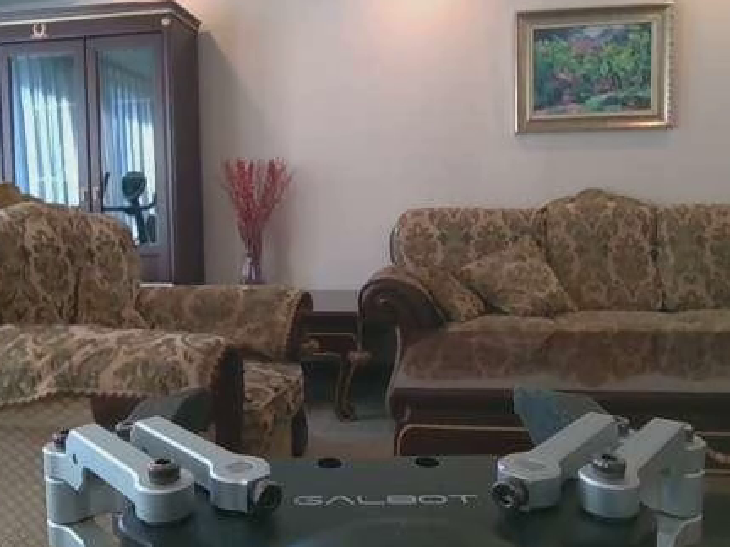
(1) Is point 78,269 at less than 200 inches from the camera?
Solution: yes
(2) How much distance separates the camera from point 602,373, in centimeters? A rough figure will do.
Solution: I'd estimate 176 centimeters.
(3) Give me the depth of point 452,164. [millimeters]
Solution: 3601 millimeters from the camera.
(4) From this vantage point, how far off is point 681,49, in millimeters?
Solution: Depth: 3424 millimeters.
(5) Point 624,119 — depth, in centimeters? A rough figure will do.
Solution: About 348 centimeters from the camera.
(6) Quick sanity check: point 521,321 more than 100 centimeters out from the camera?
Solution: yes
